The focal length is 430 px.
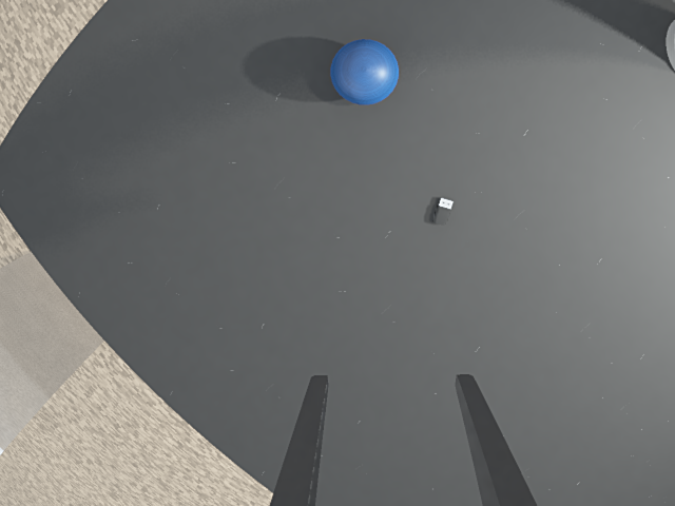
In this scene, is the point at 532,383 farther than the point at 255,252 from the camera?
Yes

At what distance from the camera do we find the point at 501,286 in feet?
1.624

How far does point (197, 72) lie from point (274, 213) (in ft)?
0.607

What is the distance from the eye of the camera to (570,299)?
0.496m

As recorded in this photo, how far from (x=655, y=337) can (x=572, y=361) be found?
14.7 centimetres

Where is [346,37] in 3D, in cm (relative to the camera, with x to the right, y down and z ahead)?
(0.7, -22.8, 41.6)

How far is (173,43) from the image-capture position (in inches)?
16.75

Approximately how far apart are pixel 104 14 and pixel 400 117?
1.248 ft

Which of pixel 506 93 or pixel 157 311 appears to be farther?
pixel 157 311

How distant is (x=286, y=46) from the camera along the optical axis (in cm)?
42.2

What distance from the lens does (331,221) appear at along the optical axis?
0.482m

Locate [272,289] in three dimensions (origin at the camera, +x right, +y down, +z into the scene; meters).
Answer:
(-0.078, 0.044, 0.514)

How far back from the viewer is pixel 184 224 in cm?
49.4

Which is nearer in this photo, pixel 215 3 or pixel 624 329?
pixel 215 3

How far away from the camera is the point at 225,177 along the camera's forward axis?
1.552 ft

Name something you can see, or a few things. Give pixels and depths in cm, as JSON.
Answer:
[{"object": "plug", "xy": [442, 212], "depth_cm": 46.2}, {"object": "ball", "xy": [364, 72], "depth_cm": 36.6}]

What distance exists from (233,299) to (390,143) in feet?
0.871

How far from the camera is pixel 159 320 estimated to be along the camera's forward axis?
540 millimetres
